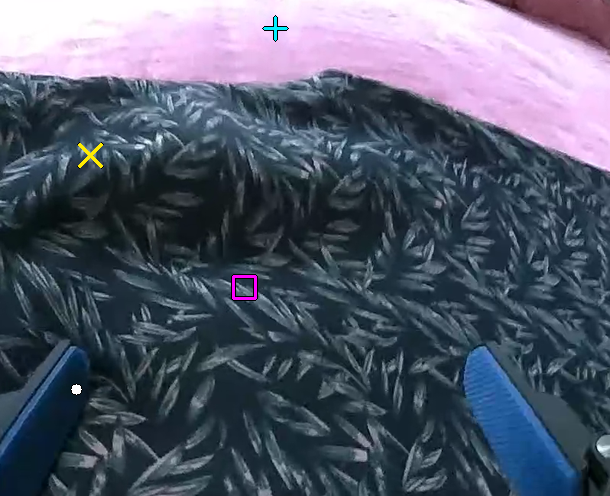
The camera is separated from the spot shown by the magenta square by 14.5 cm.
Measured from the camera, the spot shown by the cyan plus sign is 36.7 cm away.
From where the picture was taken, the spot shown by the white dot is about 9.8 cm away.
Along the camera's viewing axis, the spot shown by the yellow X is 14.6 cm out.
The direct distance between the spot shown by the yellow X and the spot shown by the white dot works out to 8.3 cm.
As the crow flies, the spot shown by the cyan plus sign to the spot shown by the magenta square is 29.6 cm.
